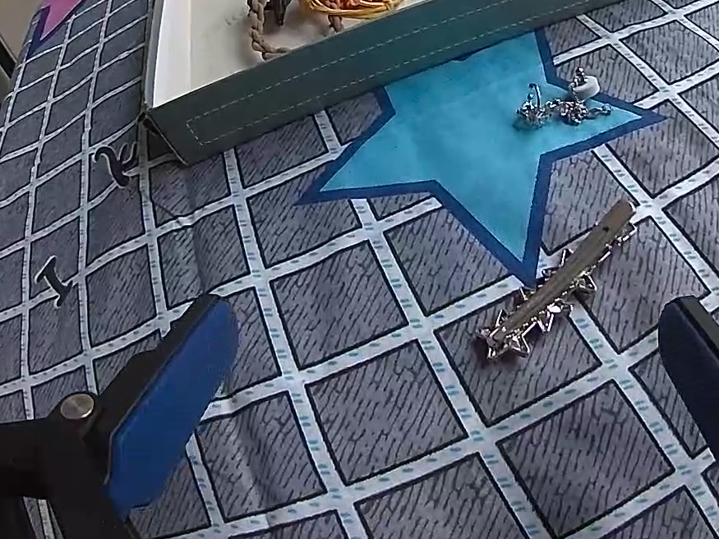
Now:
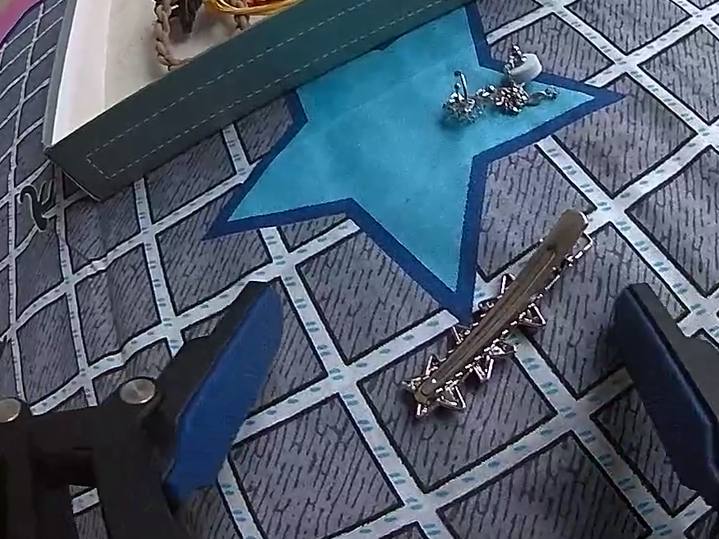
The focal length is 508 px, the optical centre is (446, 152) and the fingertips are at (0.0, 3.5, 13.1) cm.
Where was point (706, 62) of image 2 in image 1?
out of view
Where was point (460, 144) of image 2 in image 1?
[529, 144]
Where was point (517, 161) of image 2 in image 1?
[576, 162]
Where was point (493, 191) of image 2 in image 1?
[556, 184]
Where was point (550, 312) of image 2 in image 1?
[600, 282]
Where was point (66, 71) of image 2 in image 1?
[161, 46]
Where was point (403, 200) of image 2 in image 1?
[480, 184]
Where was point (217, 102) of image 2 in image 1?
[314, 89]
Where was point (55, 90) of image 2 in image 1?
[152, 61]
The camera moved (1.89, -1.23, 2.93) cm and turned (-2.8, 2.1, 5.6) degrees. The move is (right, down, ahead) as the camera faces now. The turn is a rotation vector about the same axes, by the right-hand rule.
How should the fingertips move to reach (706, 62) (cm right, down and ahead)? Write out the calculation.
In image 1: out of view, so can't triangulate
Depth by eye ≈ 16.3 cm
Right of the camera ≈ 9.3 cm
Down from the camera ≈ -3.3 cm
Offset = (right, down, depth) - fingertips = (9.3, -3.3, 16.3) - (0.0, 3.5, 13.1) = (9.3, -6.8, 3.2) cm
Would closing now pinch that exact spot? no
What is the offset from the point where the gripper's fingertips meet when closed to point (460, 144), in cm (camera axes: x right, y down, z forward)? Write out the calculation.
In image 1: (529, 144)
Lens distortion: small
Corrected for the turn = (529, 144) rotated by (2.8, -2.1, -5.6) degrees = (508, 112)
Disparity in x = 508 - 460 = 48 px
Pixels from centre = 508 - 446 = 62 px
Depth = (focal length * move right - pixels from centre * move ahead) / disparity = (508 * 1.89 - 62 * 2.93) / 48 = (960.12 - 181.66) / 48 = 778.46 / 48 = 16.2 cm
Right of the camera = (x - centre x) * depth / focal length = (460 - 446) * 16.2 / 508 = 0.4 cm
Down from the camera = (y - centre y) * depth / focal length = (144 - 152) * 16.2 / 508 = -0.3 cm
Offset = (right, down, depth) - fingertips = (0.4, -0.3, 16.2) - (0.0, 3.5, 13.1) = (0.4, -3.8, 3.1) cm
Would closing now pinch that exact spot? no
